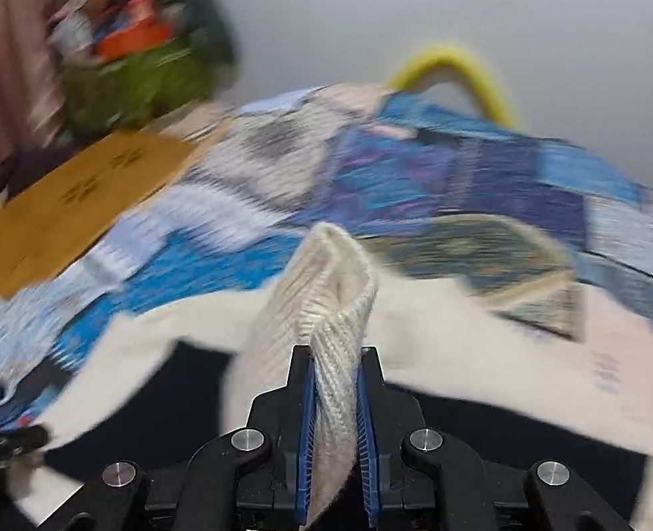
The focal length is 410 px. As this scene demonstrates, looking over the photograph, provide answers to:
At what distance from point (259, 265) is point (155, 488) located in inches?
13.81

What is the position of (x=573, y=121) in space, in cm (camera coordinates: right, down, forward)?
(86.7, -50.1, 119.9)

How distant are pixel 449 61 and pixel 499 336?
4.131ft

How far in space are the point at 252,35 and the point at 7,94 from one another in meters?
1.053

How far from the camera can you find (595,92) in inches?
43.21

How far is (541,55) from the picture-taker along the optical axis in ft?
3.644

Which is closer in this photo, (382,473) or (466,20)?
(382,473)

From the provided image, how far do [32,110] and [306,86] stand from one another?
1.206 metres

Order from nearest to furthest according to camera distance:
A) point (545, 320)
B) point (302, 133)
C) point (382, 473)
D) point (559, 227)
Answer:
point (382, 473) → point (545, 320) → point (559, 227) → point (302, 133)

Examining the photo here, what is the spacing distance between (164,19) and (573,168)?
149.4cm

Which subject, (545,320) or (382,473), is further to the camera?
(545,320)

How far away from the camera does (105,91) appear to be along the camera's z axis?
1.348 meters

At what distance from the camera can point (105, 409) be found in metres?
0.262

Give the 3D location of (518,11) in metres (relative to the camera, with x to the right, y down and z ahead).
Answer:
(0.623, -0.822, 1.051)

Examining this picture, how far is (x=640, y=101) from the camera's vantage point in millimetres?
1030

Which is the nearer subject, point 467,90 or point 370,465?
point 370,465

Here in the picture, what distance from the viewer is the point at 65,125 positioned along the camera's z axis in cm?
152.5

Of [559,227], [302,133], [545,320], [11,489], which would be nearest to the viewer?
[11,489]

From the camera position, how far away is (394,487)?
0.225ft

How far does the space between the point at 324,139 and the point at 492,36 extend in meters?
0.922

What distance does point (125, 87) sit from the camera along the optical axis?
1.307m

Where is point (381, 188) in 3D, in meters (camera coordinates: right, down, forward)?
(0.078, -0.108, 0.574)

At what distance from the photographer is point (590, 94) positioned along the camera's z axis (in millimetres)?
1111
